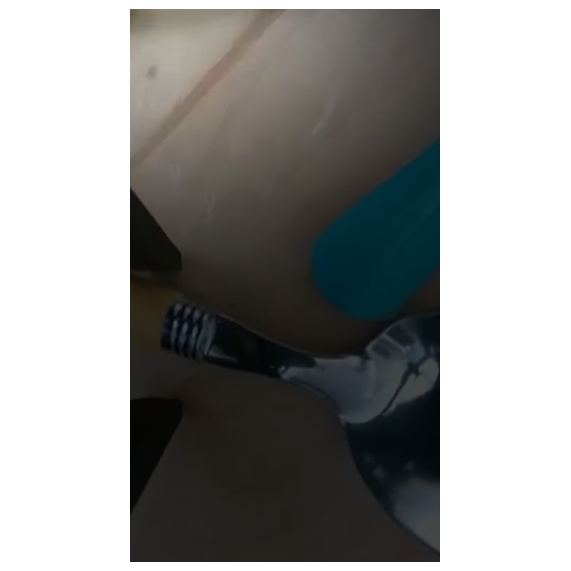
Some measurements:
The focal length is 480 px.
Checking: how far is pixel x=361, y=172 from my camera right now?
Looks like 9.4 cm.

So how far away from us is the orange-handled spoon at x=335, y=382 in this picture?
9.1 cm, roughly.

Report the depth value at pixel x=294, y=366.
Pixel x=294, y=366 sits about 9.3 cm away.

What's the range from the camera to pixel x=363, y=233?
9.0 cm.

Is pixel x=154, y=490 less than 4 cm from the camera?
No

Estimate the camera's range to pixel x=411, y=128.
I'd estimate 9.2 cm.

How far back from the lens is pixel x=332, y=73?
Looks like 9.8 cm.

